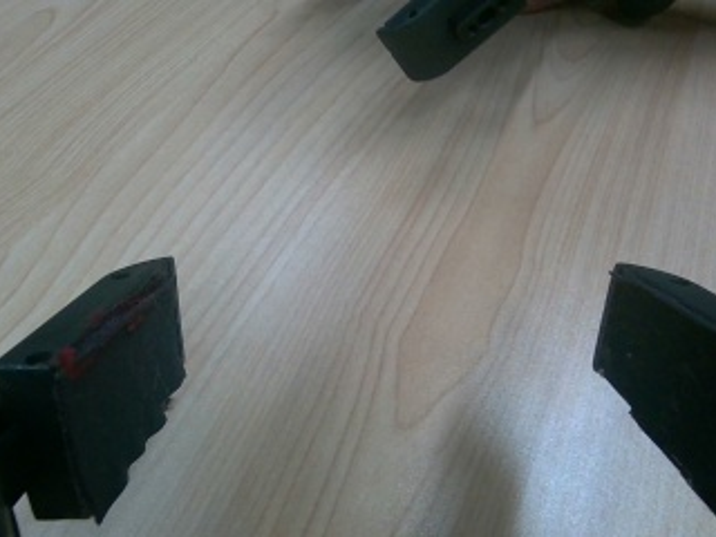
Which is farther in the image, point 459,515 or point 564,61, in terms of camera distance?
point 564,61

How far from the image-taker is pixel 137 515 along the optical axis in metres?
0.11

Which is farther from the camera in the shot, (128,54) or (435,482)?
(128,54)

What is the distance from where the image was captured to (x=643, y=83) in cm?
20.2

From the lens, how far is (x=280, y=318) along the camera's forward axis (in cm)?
13.9

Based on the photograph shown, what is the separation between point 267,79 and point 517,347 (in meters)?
0.14

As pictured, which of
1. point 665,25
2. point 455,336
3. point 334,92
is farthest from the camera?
point 665,25

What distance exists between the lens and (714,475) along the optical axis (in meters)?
0.07

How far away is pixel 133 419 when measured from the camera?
7.5cm

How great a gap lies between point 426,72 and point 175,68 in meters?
0.11

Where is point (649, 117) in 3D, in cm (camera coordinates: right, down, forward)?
(11.3, -5.9, 19.1)

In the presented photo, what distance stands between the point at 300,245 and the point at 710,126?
0.540 ft

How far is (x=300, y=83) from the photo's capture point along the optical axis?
0.645ft

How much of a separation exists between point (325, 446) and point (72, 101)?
16.6 centimetres

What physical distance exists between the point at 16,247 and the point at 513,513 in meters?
0.16

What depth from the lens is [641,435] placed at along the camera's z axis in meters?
0.12

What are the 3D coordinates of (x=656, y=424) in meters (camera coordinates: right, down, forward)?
(0.050, 0.026, 0.082)

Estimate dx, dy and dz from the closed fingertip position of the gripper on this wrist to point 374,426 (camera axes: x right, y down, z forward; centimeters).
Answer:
(-0.2, 3.2, 1.0)

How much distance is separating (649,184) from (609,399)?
0.279ft

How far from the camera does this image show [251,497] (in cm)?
11.3

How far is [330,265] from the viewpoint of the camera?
0.490ft

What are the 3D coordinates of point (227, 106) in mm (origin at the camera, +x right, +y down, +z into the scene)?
(-51, -63, 188)

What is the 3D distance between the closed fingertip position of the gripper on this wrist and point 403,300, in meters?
0.03

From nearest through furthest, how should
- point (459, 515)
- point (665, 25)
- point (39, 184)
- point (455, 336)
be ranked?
point (459, 515) → point (455, 336) → point (39, 184) → point (665, 25)

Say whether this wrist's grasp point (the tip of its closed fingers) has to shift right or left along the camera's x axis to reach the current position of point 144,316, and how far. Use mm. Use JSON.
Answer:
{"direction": "left", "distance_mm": 41}

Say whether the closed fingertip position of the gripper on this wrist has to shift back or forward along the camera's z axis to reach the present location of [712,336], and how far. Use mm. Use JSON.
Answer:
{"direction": "back", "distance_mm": 43}
